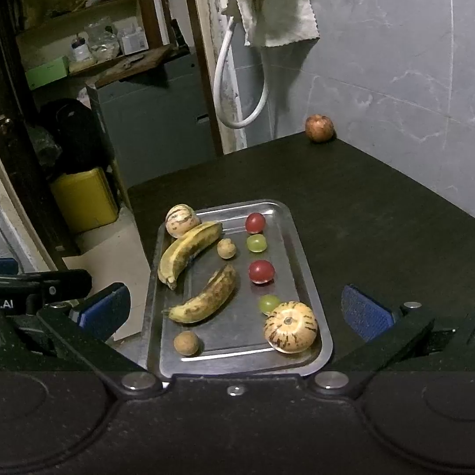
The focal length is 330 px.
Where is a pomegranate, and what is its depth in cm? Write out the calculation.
Pixel: (318, 128)
Edge pixels: (320, 114), (320, 143)
Apparent size = 143 - 114 = 29 px
Actual size ~ 6.5 cm
Depth = focal length * actual size / apparent size = 330 * 6.5 / 29 = 74.0 cm
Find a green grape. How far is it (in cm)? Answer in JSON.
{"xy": [256, 243], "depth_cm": 45.3}
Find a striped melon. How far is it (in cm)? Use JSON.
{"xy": [290, 326], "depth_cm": 30.2}
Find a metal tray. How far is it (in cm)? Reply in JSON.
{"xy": [299, 255], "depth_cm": 42.4}
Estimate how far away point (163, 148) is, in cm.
134.9
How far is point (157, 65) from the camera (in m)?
1.18
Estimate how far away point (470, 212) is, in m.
0.45
